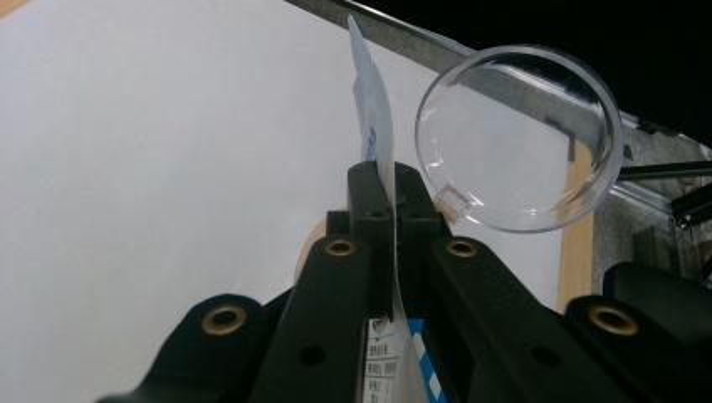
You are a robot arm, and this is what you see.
| depth excess of the spot at pixel [329, 94] over the spot at pixel [266, 254] (cm) | 8.3 |
| camera-to-spot at pixel [408, 64] distance (cm) | 38.3 |
| the spot at pixel [576, 153] depth from viewpoint (cm) | 38.4 |
| distance between the spot at pixel [408, 64] and the spot at pixel [680, 193] (cm) | 158.7 |
| the spot at pixel [576, 153]–the spot at pixel [157, 136] distance (cm) | 40.1 |
